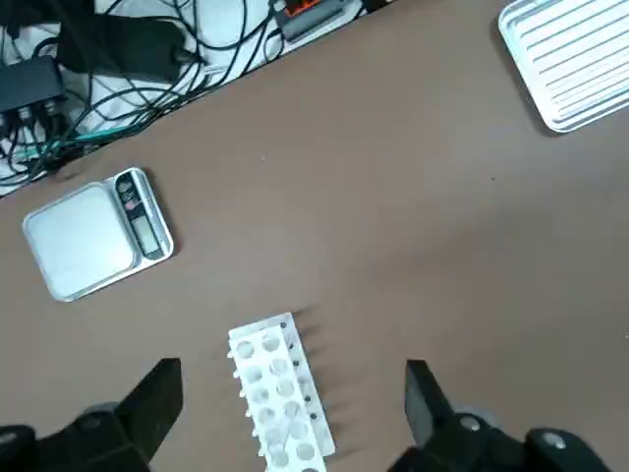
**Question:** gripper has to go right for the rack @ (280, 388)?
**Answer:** No.

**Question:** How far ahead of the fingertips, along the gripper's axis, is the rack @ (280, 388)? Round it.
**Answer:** 0.30 m more.

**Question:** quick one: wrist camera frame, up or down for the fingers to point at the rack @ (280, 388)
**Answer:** I'd say down.

